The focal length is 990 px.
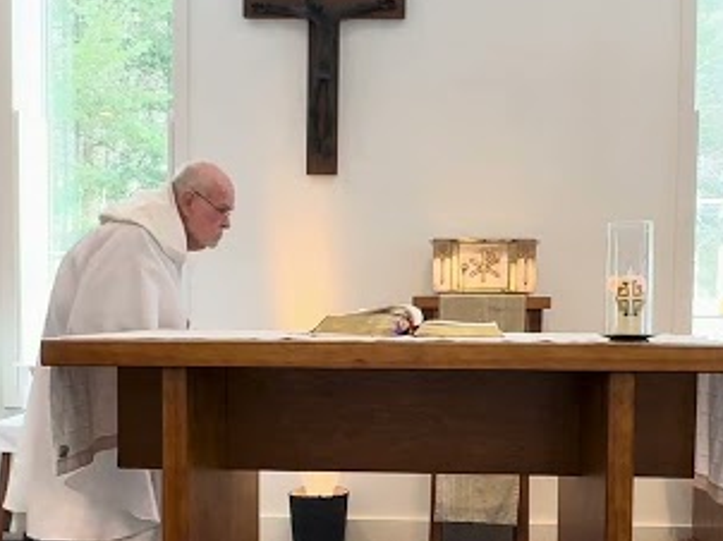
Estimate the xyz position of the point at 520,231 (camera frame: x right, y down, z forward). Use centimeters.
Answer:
(71, -17, 444)

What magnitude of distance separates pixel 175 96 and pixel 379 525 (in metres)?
2.14

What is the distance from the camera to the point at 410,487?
14.4 feet

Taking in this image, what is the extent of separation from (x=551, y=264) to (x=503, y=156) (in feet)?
1.72

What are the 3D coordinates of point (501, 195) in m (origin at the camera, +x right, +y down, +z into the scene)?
(0.63, -0.33, 4.46)

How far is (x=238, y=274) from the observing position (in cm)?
450

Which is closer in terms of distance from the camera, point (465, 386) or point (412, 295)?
point (465, 386)

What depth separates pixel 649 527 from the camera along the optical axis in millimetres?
4310

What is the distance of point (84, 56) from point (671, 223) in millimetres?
2860

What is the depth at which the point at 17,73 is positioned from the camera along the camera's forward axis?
4.76 metres

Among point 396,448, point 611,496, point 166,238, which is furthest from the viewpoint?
point 166,238

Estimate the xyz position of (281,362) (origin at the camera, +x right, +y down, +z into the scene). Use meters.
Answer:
(-0.17, 0.20, 2.11)

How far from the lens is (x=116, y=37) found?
485cm

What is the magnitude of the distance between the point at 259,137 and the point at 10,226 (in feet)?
4.01

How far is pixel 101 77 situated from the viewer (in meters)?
4.85

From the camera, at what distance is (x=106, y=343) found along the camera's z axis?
85.4 inches

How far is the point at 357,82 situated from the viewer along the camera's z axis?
4513 millimetres

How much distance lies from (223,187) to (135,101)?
5.44 ft

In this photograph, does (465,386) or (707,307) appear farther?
(707,307)

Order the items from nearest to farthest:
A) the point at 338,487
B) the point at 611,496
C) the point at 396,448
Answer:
the point at 611,496 < the point at 396,448 < the point at 338,487

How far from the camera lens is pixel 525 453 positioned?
250 cm

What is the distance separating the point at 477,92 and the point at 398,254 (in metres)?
0.80
